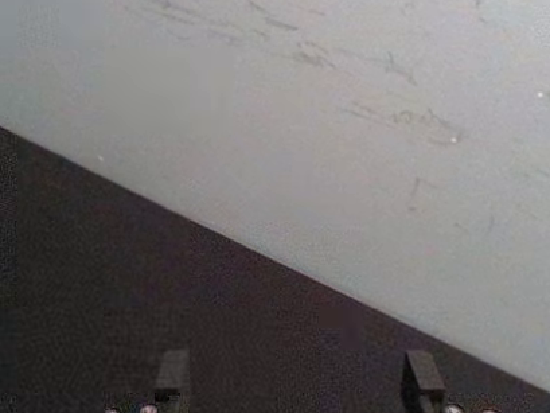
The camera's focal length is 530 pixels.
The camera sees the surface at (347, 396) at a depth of 0.341 m.
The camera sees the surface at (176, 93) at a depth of 0.429 m.
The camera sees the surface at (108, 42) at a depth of 0.429 m.
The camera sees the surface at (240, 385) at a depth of 0.320 m.
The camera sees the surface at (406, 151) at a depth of 0.394 m.
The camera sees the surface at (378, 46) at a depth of 0.373 m.
